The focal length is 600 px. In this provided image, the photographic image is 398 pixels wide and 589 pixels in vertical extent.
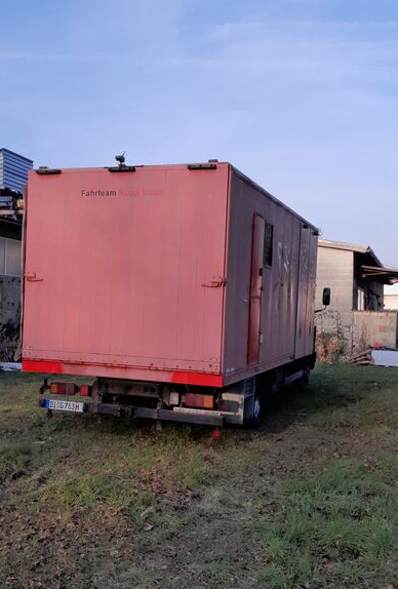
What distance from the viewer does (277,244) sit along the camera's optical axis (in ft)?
28.7

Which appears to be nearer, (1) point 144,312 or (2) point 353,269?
(1) point 144,312

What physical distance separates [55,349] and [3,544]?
3.06 metres

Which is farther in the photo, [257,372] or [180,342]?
[257,372]

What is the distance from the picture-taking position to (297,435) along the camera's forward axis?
8.23 metres

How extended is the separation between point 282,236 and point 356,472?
3946mm

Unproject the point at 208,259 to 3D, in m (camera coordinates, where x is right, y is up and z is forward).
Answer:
(0.11, 0.39, 6.61)

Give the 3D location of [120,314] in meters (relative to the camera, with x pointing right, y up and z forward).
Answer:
(-0.90, -0.23, 6.93)

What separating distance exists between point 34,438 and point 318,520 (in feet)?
13.3

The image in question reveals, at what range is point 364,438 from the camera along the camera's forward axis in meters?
8.08

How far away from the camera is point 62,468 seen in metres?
6.25

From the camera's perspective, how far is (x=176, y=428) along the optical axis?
8.12 meters

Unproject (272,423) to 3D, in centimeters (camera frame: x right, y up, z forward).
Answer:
(111, -196, 917)

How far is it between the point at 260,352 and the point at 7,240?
33.8 feet

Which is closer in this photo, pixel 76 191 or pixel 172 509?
pixel 172 509

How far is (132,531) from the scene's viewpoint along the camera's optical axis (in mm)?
4673

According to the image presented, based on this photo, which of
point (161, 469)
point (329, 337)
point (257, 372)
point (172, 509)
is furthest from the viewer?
point (329, 337)

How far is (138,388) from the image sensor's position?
283 inches

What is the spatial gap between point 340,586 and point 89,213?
479 centimetres

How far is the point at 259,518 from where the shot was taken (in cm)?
496

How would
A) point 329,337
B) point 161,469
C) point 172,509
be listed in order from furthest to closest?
point 329,337 → point 161,469 → point 172,509

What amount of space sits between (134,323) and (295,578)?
11.8 ft

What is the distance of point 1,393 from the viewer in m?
11.2
